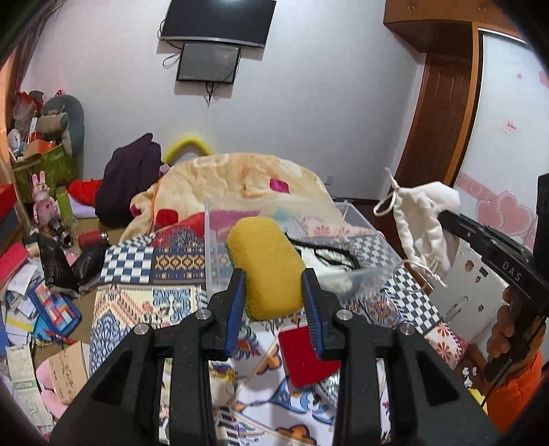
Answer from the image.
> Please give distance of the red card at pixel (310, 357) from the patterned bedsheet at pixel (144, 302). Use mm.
~206mm
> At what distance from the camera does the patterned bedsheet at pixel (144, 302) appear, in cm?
~21.3cm
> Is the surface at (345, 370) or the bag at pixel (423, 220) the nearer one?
The surface at (345, 370)
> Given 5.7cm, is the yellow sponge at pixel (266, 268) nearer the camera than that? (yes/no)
No
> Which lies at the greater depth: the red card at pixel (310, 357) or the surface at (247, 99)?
The surface at (247, 99)
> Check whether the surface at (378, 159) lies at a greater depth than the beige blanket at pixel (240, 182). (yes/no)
Yes
